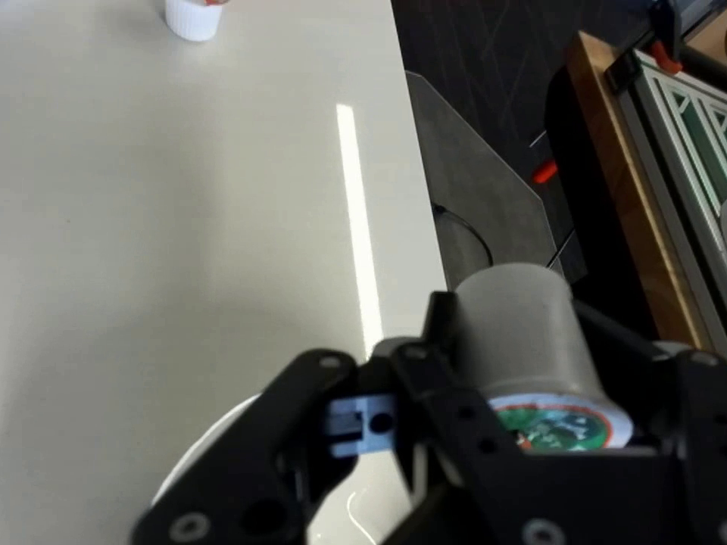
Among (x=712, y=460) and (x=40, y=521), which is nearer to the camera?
(x=712, y=460)

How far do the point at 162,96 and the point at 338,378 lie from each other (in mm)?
233

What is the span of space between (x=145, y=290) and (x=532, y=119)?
2.012 m

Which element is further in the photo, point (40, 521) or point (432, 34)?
point (432, 34)

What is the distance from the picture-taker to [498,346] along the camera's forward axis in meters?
0.137

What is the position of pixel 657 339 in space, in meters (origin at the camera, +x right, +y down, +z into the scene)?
(0.266, 0.061, 0.486)

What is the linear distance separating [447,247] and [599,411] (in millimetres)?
1505

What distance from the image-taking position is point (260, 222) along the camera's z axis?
0.946 feet

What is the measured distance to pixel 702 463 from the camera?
0.262 feet

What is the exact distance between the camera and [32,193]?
244mm

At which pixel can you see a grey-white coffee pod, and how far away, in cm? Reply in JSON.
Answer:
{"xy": [528, 337], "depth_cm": 13.7}

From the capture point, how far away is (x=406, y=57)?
1.850 metres

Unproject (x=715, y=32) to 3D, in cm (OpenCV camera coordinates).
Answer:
(180.3, -123.1, 273.9)

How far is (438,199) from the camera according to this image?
166.7 centimetres

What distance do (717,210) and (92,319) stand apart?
516 mm

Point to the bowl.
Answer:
[204,442]

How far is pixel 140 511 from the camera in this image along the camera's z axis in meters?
0.209

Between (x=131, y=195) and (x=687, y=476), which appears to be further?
(x=131, y=195)

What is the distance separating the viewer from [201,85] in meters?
0.310
